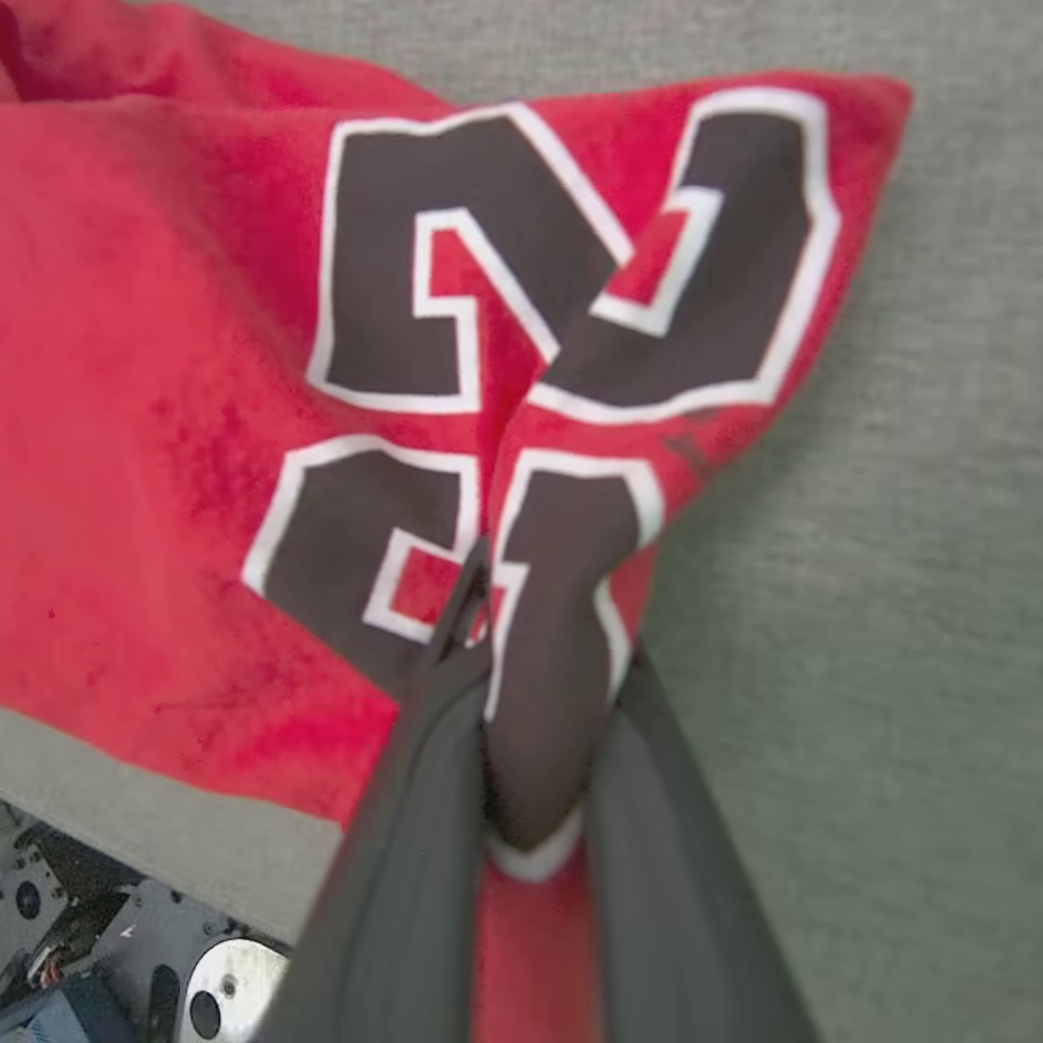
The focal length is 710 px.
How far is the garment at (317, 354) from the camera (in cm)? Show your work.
Physical span ≈ 14.3 cm
Edges: (271, 801), (348, 59)
Span in the image = √((348 − 271)² + (801 − 59)²) = 746 px
Depth = focal length × physical span / span in the image = 710 × 14.3 / 746 = 13.6 cm
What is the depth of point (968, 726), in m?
0.11
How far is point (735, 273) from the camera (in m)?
0.09
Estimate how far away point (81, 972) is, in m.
0.35
